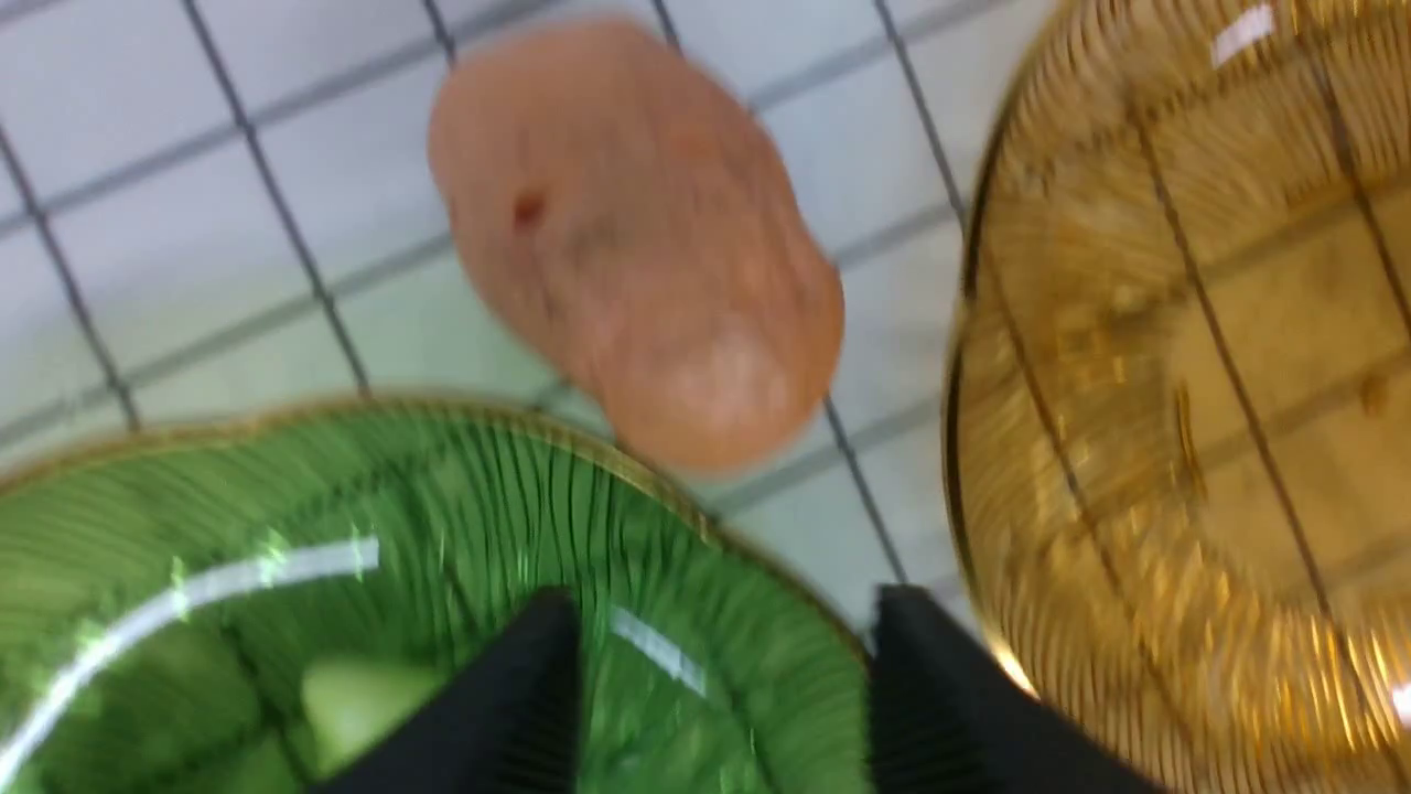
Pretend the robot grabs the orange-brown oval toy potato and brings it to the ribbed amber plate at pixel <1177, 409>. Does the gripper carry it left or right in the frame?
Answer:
right
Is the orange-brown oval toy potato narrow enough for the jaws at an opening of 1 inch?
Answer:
No
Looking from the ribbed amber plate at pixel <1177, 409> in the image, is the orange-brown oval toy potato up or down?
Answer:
up
